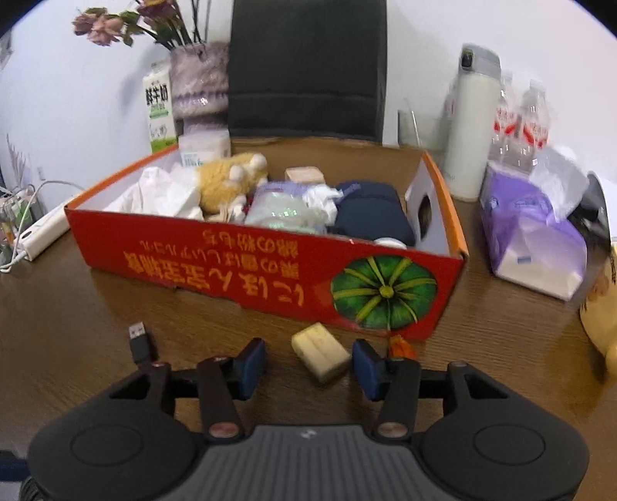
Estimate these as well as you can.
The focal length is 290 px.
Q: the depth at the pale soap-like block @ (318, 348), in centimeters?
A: 15.6 cm
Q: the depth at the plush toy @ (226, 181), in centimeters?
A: 27.8 cm
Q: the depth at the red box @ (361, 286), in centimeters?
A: 15.6 cm
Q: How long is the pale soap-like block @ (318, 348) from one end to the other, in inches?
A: 1.3 in
